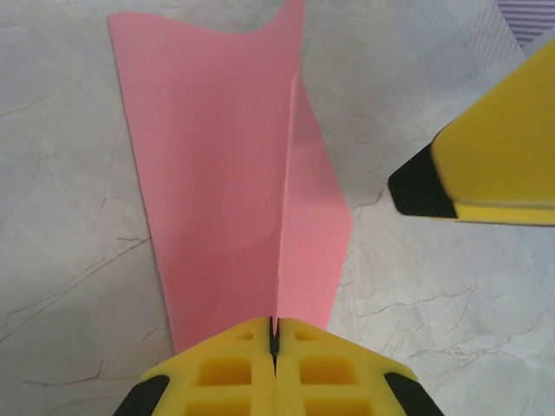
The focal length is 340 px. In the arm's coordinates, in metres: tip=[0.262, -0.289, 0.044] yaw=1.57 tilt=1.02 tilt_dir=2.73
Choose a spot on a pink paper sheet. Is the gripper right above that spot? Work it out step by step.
Pink paper sheet: pixel (249, 217)
Spot straight below the gripper: (230, 344)
Error right in the image ≈ 0.005 m
Error up in the image ≈ 0.047 m
Image right, in the arm's axes = (cos(yaw), sin(yaw)) = (cos(1.57), sin(1.57)) = (0.001, 1.000)
Image up, in the arm's axes = (-sin(yaw), cos(yaw)) = (-1.000, 0.001)
Move = error right * image right + error up * image up = 0.005 * (0.001, 1.000) + 0.047 * (-1.000, 0.001) = (-0.047, 0.005) m
Target = tip + move = (0.262, -0.289) + (-0.047, 0.005) = (0.215, -0.284) m
Distance to move = sqrt((-0.047)^2 + 0.005^2) = 0.047 m
Lined up (within 0.02 m)? 0.047 >= 0.02, so no
